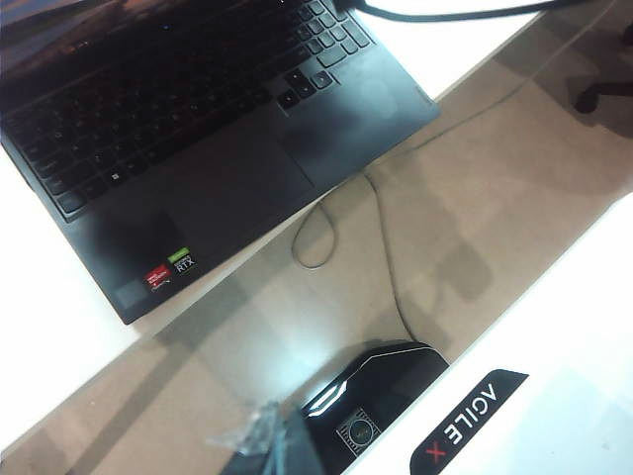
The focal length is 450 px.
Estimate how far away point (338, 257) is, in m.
1.23
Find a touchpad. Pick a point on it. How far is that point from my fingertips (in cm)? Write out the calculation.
Where the fingertips would meet: pixel (281, 418), depth ≈ 9.5 cm
Touchpad: pixel (235, 178), depth ≈ 40.4 cm
Ahead = object depth - fingertip depth = 40.4 - 9.5 = 30.9 cm
Right of the fingertips ≈ -7.1 cm
Down from the fingertips ≈ -9.2 cm
Distance = sqrt(ahead^2 + right^2 + down^2) = sqrt(30.9^2 + (-7.1)^2 + (-9.2)^2) = 33.0 cm
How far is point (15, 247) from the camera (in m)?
0.38
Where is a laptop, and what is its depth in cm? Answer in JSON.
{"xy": [170, 128], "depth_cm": 41.0}
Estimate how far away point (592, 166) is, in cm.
144.9
